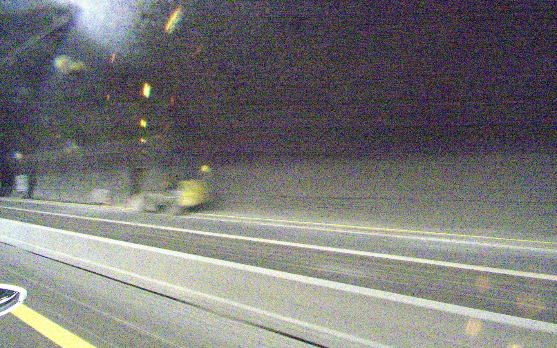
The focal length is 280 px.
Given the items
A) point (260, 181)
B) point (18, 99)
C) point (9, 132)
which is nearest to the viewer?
point (260, 181)

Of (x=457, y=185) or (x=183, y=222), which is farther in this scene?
(x=183, y=222)

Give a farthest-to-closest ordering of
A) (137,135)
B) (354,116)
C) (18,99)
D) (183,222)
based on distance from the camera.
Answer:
(18,99) > (137,135) > (183,222) > (354,116)

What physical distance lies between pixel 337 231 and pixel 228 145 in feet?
21.9

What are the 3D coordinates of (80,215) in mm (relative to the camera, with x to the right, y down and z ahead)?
(-8581, 1526, 12312)

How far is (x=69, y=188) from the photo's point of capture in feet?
70.7

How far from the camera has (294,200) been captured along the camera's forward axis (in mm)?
11095

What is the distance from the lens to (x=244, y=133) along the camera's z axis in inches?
477

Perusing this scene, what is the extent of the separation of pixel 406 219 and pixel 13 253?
9945 mm

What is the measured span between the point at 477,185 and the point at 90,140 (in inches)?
823

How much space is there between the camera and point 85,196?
1989 cm

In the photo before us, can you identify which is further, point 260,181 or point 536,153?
point 260,181

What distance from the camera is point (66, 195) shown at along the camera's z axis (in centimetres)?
2138

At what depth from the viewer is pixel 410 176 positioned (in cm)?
898

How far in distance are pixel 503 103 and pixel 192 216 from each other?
10990mm

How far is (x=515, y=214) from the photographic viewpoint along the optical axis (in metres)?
7.50

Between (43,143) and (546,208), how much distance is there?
96.5 ft

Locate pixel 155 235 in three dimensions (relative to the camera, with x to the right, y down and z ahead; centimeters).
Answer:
(-340, 149, 781)

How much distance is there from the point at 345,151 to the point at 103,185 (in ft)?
54.6

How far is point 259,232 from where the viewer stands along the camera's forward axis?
829 centimetres

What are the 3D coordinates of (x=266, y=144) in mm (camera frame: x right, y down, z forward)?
(-513, -1367, 11711)

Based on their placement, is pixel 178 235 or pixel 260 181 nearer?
pixel 178 235

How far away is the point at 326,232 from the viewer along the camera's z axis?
323 inches
